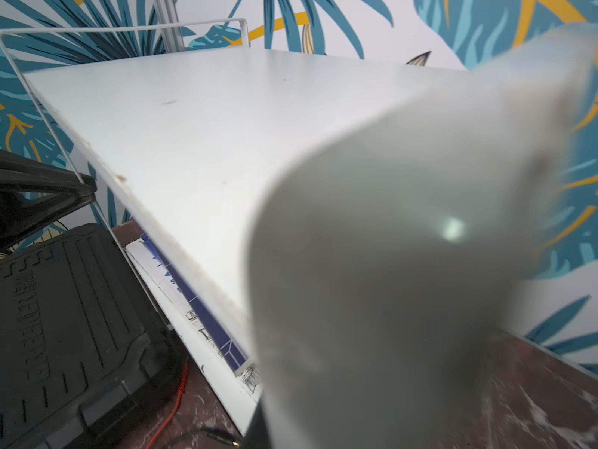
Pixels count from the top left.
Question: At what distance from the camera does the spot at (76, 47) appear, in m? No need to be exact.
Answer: Somewhere near 0.49 m.

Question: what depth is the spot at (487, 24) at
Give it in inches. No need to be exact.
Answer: The spot at (487, 24) sits about 11 in away.

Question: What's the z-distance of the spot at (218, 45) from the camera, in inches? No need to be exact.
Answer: Estimated at 22 in.

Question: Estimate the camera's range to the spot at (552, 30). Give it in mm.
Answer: Estimated at 258 mm.

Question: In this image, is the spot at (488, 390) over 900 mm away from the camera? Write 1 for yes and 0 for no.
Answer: 0

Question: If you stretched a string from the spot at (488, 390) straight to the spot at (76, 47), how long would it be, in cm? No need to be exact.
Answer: I get 89 cm.

